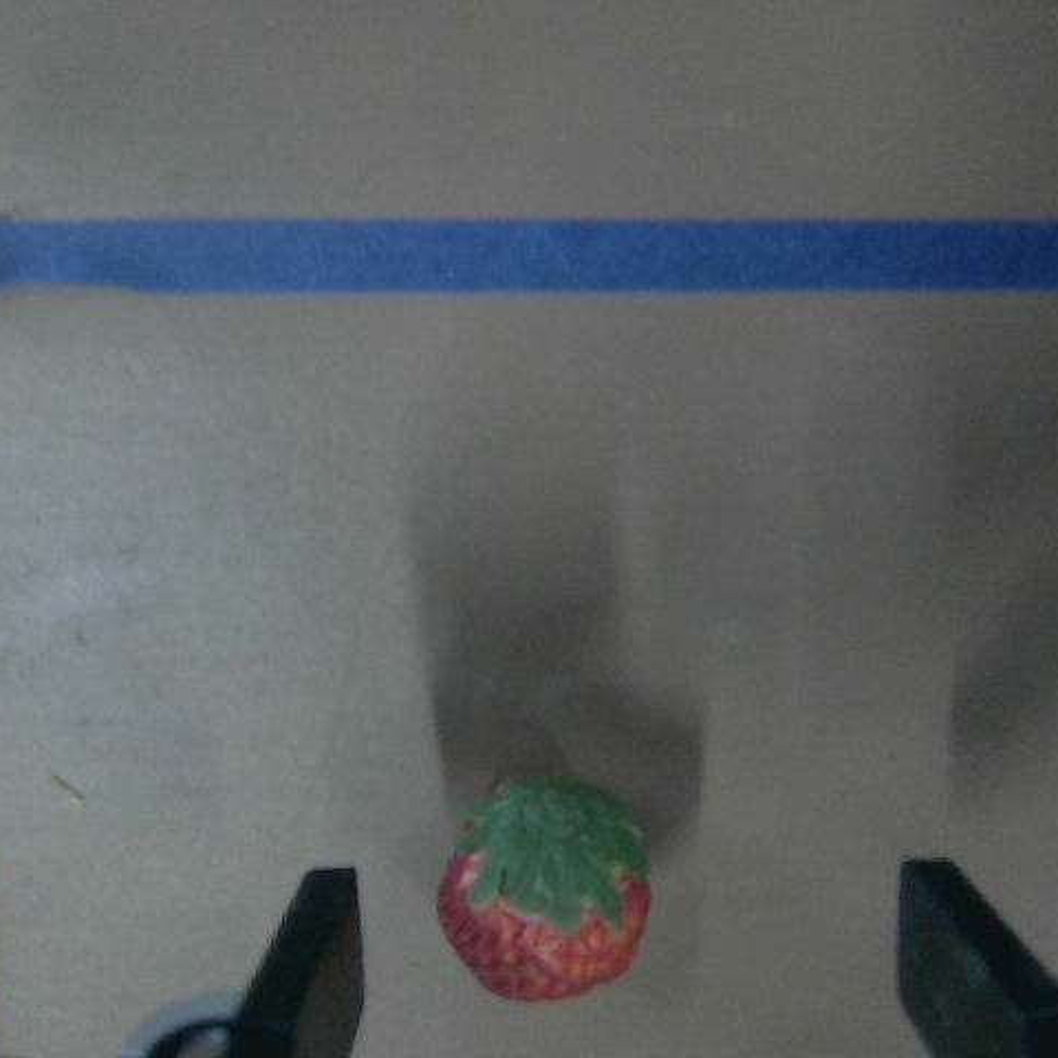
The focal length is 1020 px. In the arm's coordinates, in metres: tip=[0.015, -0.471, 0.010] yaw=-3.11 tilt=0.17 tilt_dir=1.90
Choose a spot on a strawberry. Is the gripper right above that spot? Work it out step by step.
Strawberry: at (547, 893)
Spot straight below the gripper: (625, 900)
Error right in the image: about -0.013 m
Error up in the image: about 0.010 m
Image right, in the arm's axes = (cos(yaw), sin(yaw)) = (cos(-3.11), sin(-3.11)) = (-1.000, -0.032)
Image up, in the arm's axes = (-sin(yaw), cos(yaw)) = (0.032, -1.000)
Move = error right * image right + error up * image up = -0.013 * (-1.000, -0.032) + 0.010 * (0.032, -1.000) = (0.013, -0.010) m
Target = tip + move = (0.015, -0.471) + (0.013, -0.010) = (0.028, -0.481) m
Distance to move = sqrt(0.013^2 + (-0.010)^2) = 0.016 m
Lined up (within 0.02 m)? 0.016 < 0.02, so yes
